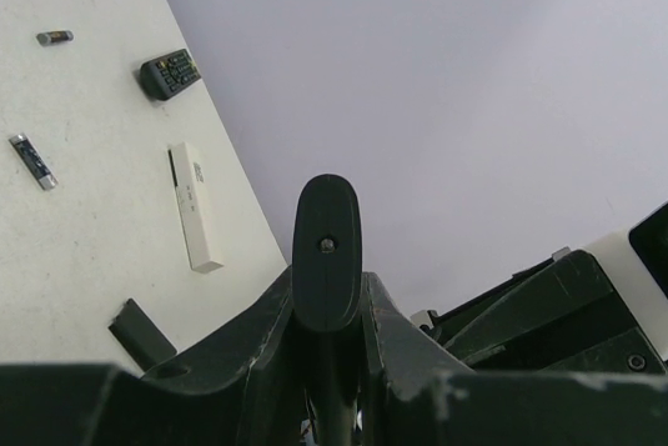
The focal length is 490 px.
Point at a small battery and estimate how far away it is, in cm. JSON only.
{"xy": [20, 141], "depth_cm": 34.6}
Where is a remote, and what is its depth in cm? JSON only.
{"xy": [170, 73], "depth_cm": 59.6}
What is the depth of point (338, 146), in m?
0.806
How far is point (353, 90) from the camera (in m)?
0.788
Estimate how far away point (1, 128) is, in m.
0.341
